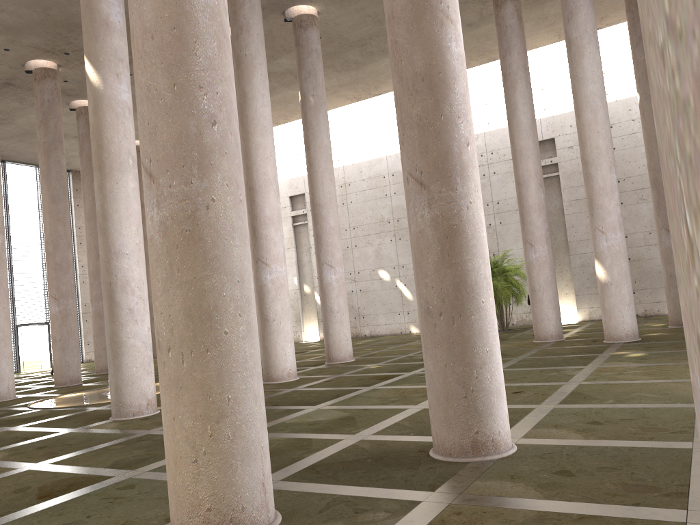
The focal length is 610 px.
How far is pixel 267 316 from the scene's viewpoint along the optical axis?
14.1 metres

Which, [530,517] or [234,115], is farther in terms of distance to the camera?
[234,115]

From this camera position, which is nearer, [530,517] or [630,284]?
[530,517]

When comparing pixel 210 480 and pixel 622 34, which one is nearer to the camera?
pixel 210 480

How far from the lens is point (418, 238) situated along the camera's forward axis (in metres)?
6.21

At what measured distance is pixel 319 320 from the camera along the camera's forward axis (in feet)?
97.5

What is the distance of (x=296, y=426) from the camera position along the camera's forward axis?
855cm

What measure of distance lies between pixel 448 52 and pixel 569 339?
1282cm

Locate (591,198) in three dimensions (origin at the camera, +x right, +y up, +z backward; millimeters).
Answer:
(6138, 1624, -15398)

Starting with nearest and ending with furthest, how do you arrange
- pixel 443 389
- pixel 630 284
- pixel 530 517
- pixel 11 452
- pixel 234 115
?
pixel 530 517 < pixel 234 115 < pixel 443 389 < pixel 11 452 < pixel 630 284

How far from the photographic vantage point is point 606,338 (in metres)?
15.3

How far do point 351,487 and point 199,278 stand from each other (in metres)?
2.40

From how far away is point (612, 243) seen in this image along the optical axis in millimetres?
15110

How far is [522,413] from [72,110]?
22.1m

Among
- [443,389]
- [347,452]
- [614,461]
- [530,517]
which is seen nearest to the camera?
[530,517]

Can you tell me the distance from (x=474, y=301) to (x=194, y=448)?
2996mm

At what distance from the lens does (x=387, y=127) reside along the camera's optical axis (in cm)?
2789

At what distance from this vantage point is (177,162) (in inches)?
179

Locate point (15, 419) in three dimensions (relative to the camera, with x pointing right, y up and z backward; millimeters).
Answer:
(-6856, -3214, -12421)

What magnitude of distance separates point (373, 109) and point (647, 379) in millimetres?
21422

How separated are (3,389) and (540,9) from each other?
19755mm

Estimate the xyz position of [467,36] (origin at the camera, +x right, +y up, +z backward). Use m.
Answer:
(4.11, 7.91, -21.24)

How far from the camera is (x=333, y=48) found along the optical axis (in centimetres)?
2108
